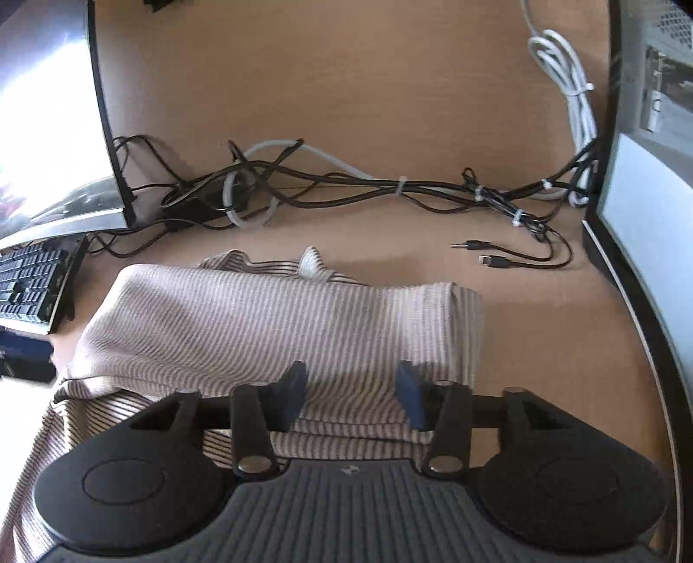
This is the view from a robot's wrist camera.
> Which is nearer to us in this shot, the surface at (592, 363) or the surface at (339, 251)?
Should be the surface at (592, 363).
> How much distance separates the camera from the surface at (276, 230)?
The camera is 12.2 inches from the surface at (276, 230).
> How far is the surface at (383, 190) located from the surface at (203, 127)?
~8.9 inches
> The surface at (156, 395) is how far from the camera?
It's 5.3 inches away.
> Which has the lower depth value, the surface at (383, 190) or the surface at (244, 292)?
It looks like the surface at (244, 292) is nearer.
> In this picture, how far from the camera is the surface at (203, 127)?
Looks like 12.2 inches.
